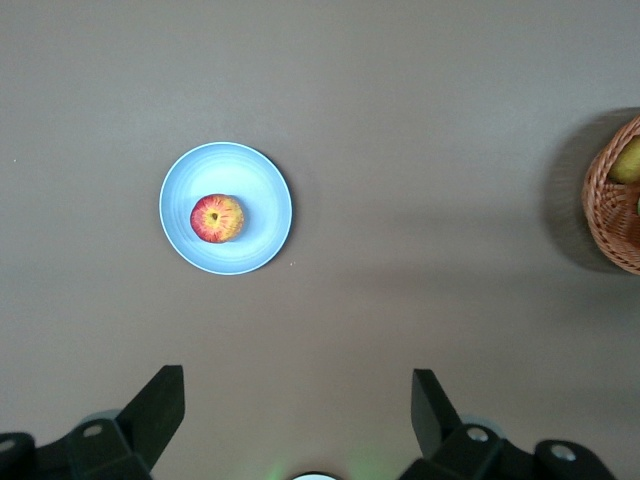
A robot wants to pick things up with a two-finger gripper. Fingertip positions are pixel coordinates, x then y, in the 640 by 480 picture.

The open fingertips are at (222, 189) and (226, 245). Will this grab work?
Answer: Yes

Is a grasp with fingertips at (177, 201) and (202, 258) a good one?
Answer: No

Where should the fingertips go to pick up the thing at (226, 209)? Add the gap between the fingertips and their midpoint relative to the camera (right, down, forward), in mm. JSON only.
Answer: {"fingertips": [[206, 188], [232, 245]], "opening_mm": 90, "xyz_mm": [-150, -39, 564]}

